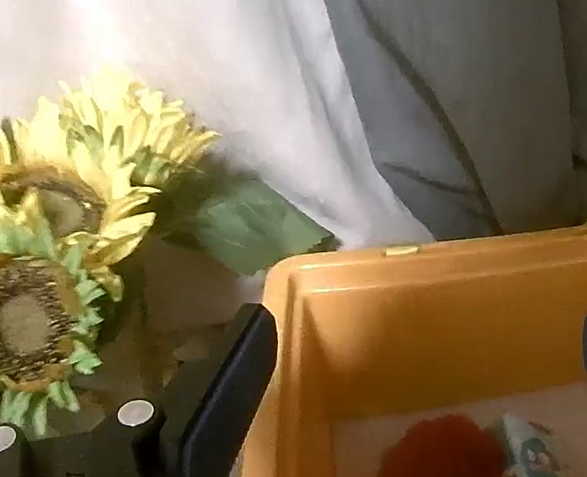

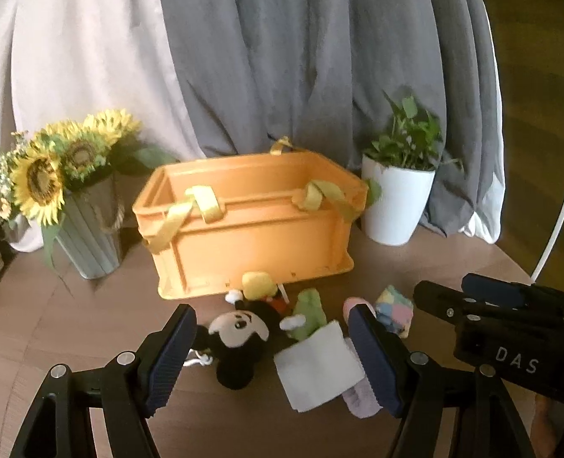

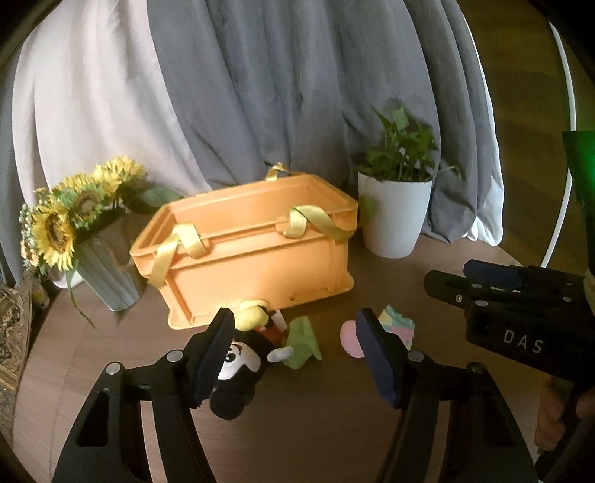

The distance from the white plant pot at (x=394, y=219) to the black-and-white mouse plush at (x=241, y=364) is 0.31 m.
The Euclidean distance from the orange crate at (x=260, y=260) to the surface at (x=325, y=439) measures 0.22 m.
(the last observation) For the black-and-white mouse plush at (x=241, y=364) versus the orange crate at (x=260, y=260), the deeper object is the orange crate.
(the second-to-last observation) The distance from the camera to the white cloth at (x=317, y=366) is 0.23 m.
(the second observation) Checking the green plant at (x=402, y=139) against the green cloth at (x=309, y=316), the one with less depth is the green cloth.
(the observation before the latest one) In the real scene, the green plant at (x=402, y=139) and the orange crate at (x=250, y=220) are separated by 0.29 m, point to point.
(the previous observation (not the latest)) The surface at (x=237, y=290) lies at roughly 0.33 m from the camera.
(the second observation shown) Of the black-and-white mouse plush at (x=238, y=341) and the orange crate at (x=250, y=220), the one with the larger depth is the orange crate.
